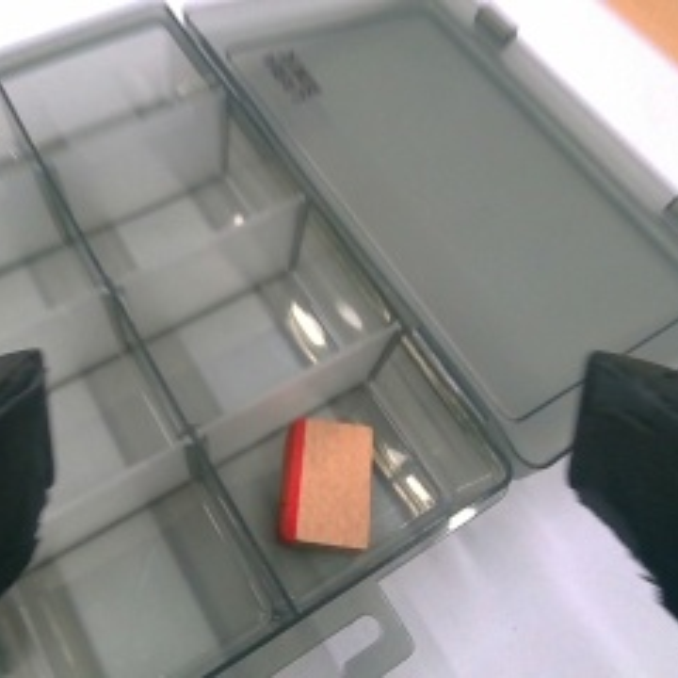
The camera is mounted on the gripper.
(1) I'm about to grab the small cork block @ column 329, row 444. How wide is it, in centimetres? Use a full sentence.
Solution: The span of the small cork block @ column 329, row 444 from edge to edge is 2.4 centimetres.
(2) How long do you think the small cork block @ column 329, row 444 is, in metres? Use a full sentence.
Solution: End to end, the small cork block @ column 329, row 444 spans about 0.034 metres.
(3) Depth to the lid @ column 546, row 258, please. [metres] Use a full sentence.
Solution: The lid @ column 546, row 258 is at a depth of 0.222 metres.
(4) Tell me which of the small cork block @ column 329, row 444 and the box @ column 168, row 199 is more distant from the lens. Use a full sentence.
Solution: Out of the small cork block @ column 329, row 444 and the box @ column 168, row 199, the one further from the camera is the box.
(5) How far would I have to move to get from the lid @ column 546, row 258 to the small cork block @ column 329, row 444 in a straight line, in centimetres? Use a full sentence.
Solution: The distance of the lid @ column 546, row 258 from the small cork block @ column 329, row 444 is about 11.3 centimetres.
